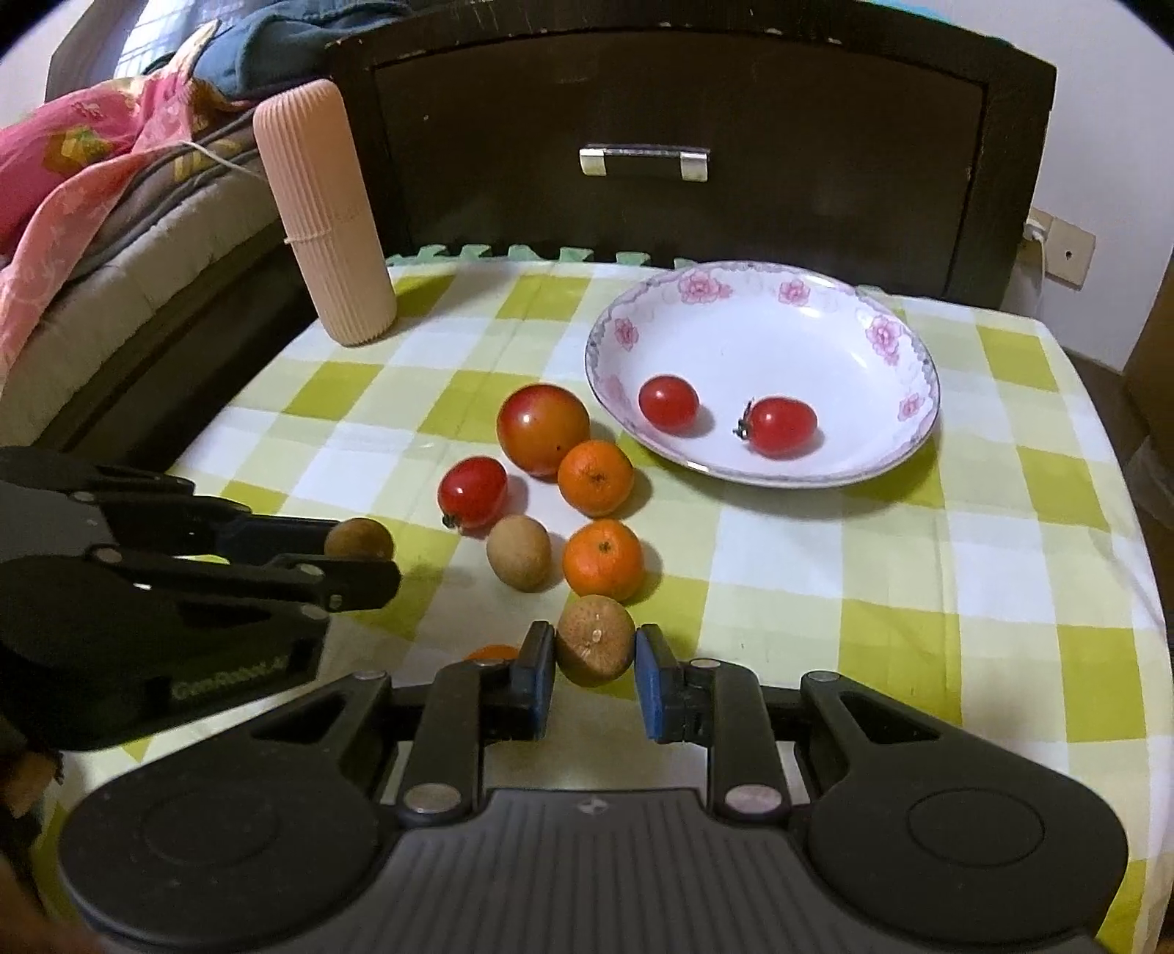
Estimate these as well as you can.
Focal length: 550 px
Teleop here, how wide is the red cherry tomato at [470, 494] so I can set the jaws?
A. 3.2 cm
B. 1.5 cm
A.
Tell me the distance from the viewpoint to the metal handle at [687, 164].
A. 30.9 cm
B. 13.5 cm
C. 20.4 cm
A.
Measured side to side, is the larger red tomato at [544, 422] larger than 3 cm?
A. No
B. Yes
B.
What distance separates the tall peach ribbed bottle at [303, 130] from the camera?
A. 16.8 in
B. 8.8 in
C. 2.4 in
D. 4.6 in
B.
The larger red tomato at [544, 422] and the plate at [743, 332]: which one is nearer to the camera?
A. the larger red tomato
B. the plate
A.
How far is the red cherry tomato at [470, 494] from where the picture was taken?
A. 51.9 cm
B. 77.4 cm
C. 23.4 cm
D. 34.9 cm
C.
